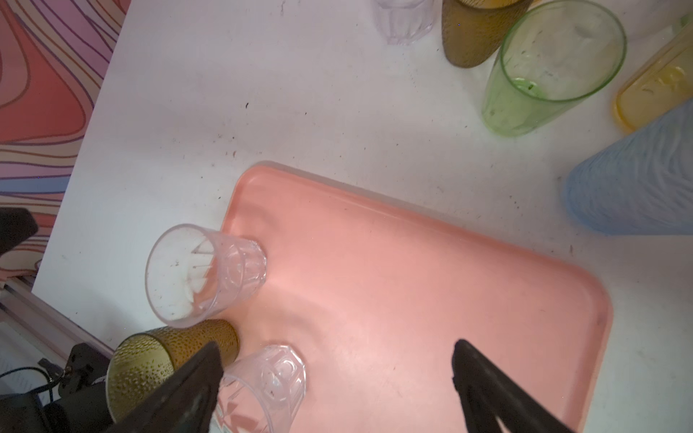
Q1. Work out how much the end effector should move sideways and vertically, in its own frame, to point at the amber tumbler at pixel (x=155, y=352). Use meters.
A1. left 0.144 m, down 0.097 m

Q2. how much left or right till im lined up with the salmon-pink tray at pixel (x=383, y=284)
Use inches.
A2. right 2.2 in

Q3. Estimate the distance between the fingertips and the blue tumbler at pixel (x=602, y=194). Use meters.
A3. 0.225 m

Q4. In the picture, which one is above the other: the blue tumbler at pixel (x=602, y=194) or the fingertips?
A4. the blue tumbler at pixel (x=602, y=194)

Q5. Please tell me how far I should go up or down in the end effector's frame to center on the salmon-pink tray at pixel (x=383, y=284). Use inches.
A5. down 3.4 in

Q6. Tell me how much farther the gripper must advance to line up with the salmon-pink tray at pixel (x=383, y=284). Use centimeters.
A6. 13.3 cm

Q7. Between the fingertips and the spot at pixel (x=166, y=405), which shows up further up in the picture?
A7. the fingertips

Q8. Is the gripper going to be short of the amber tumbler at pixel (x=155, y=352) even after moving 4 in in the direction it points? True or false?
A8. false

